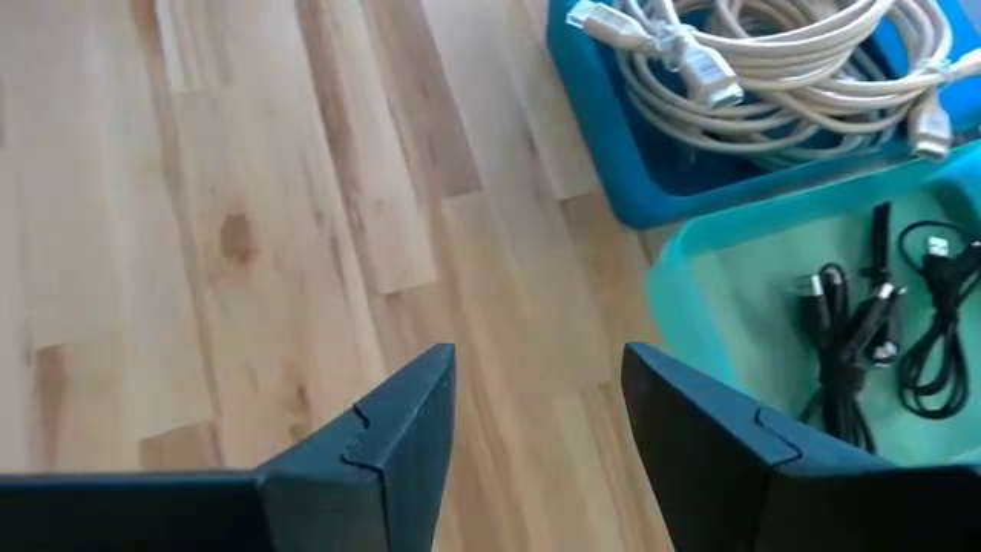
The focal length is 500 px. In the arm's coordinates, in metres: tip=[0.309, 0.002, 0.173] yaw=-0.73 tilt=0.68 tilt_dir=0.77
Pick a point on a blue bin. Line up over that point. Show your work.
Blue bin: pixel (652, 201)
Going straight down, the gripper lands at: (498, 409)
Gap right in the image ≈ 0.080 m
Gap up in the image ≈ 0.107 m
Image right, in the arm's axes = (cos(yaw), sin(yaw)) = (cos(-0.73), sin(-0.73)) = (0.745, -0.667)
Image up, in the arm's axes = (-sin(yaw), cos(yaw)) = (0.667, 0.745)
Move = gap right × image right + gap up × image up = 0.080 × (0.745, -0.667) + 0.107 × (0.667, 0.745) = (0.131, 0.026) m
New position = tip + move = (0.309, 0.002) + (0.131, 0.026) = (0.440, 0.028) m
Distance to move = √(0.131² + 0.026²) = 0.134 m
Already lined up (within 0.02 m)? 0.134 ≥ 0.02, so no
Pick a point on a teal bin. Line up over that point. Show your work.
Teal bin: pixel (738, 255)
Going straight down, the gripper lands at: (498, 409)
Gap right in the image ≈ 0.160 m
Gap up in the image ≈ 0.100 m
Image right, in the arm's axes = (cos(yaw), sin(yaw)) = (cos(-0.73), sin(-0.73)) = (0.745, -0.667)
Image up, in the arm's axes = (-sin(yaw), cos(yaw)) = (0.667, 0.745)
Move = gap right × image right + gap up × image up = 0.160 × (0.745, -0.667) + 0.100 × (0.667, 0.745) = (0.186, -0.032) m
New position = tip + move = (0.309, 0.002) + (0.186, -0.032) = (0.495, -0.030) m
Distance to move = √(0.186² + (-0.032)²) = 0.189 m
Already lined up (within 0.02 m)? 0.189 ≥ 0.02, so no
